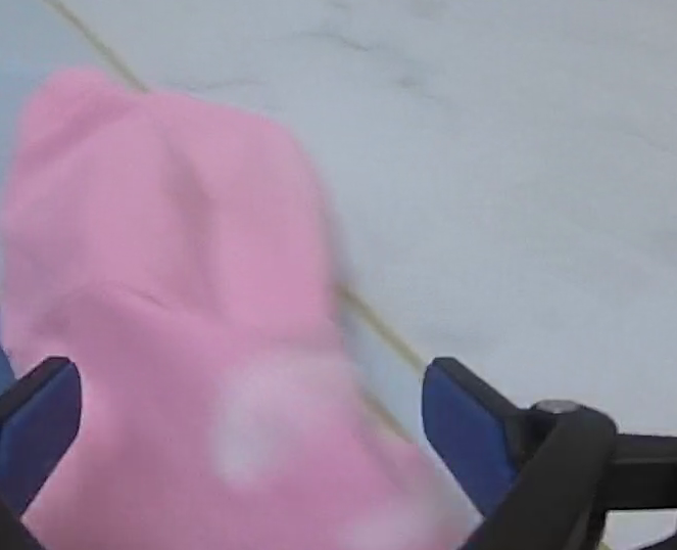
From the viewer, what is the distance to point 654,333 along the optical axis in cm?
26.8

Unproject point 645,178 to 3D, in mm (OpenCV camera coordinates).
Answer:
(130, -38, 304)

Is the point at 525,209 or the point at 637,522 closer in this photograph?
the point at 637,522

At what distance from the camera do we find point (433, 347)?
0.263 m

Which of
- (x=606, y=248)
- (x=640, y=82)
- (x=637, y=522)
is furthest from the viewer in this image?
(x=640, y=82)

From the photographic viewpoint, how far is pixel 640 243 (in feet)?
0.944

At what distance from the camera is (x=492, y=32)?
1.132ft

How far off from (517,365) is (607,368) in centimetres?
3.4

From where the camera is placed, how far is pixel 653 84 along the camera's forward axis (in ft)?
1.088

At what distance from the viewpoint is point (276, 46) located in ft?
1.100

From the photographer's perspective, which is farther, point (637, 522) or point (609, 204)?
point (609, 204)

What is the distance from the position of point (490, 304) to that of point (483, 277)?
11 millimetres

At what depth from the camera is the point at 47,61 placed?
0.327 m

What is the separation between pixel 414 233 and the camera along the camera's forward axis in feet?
0.941

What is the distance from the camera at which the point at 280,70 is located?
12.87 inches

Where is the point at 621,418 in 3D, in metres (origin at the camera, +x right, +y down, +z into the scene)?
(0.099, 0.051, 0.251)

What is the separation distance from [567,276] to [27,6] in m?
0.286

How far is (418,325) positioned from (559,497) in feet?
0.623

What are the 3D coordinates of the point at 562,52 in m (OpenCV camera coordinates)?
(0.107, -0.102, 0.340)

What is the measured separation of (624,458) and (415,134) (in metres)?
0.237

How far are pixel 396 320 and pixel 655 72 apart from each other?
185 mm

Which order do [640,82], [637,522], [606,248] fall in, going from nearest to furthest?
1. [637,522]
2. [606,248]
3. [640,82]
